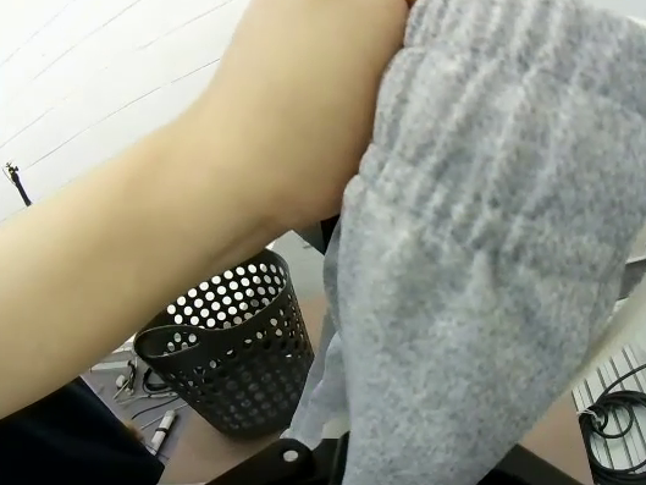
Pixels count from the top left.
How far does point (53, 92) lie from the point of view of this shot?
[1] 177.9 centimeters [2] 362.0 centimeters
[1]
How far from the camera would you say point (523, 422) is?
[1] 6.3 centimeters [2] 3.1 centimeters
[1]
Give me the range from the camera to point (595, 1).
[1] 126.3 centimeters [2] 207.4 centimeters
[1]
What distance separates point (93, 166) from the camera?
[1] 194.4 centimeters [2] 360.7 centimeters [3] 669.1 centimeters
[1]
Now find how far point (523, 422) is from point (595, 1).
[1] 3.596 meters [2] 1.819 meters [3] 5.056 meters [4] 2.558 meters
[2]
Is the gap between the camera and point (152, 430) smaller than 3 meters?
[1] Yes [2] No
[1]
